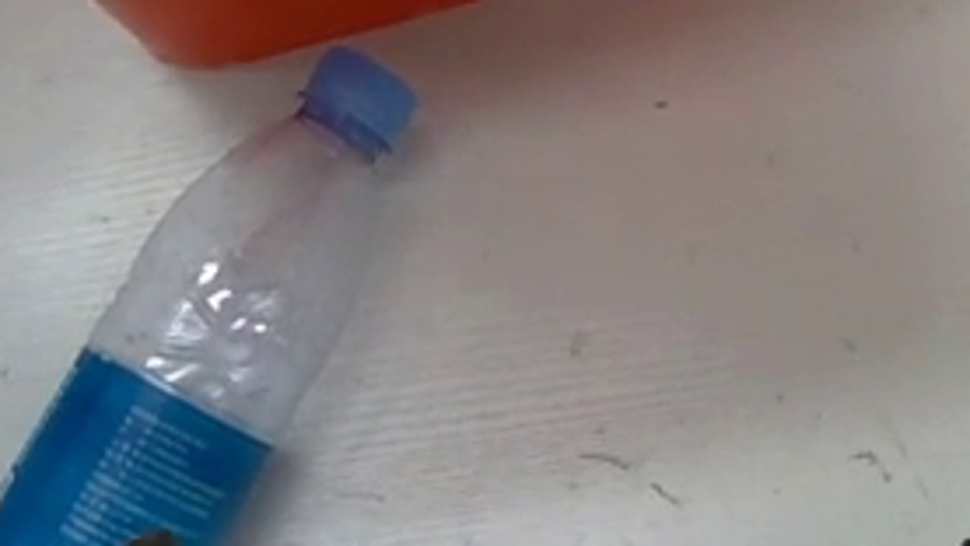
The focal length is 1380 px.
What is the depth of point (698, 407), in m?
0.45
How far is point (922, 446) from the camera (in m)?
0.45
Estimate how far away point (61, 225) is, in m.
0.45
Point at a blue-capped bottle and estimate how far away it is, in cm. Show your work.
Location: (173, 407)
Edges: (98, 321), (281, 431)
Size in the image = √((281 - 98)² + (431 - 321)²) = 214 px
Real size ≈ 6.1 cm
Distance = focal length · real size / size in the image = 1380 · 6.1 / 214 = 39.3 cm
